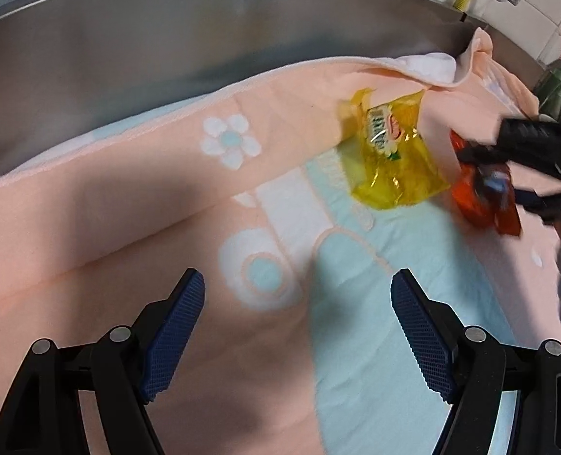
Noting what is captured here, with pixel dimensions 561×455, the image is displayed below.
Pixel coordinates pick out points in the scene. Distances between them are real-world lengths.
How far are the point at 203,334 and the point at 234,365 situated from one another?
0.02m

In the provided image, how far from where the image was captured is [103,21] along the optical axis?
0.11 m

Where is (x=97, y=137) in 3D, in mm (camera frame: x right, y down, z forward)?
(-118, -54, 161)

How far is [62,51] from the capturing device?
11.0 centimetres

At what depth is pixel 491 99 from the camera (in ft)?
1.37

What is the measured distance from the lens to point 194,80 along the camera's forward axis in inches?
7.45

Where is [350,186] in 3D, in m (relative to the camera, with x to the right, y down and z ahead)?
(0.051, -0.030, 0.215)

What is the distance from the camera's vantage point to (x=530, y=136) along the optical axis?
0.458 feet

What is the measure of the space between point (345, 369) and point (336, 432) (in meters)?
0.04

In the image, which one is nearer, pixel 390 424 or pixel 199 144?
pixel 390 424

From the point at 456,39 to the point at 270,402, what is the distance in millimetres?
573

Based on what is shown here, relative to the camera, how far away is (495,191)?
0.19 meters

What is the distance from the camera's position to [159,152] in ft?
0.55

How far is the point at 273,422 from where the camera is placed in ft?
0.41

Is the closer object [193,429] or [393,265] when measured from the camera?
[193,429]

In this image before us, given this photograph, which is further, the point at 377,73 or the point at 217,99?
the point at 377,73

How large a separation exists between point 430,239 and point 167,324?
19.3cm

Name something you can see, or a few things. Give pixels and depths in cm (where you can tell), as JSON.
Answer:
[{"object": "steel counter", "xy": [125, 40], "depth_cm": 13.2}, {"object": "yellow clear wrapper", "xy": [393, 152]}, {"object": "towel", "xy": [100, 230], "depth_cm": 14.1}]
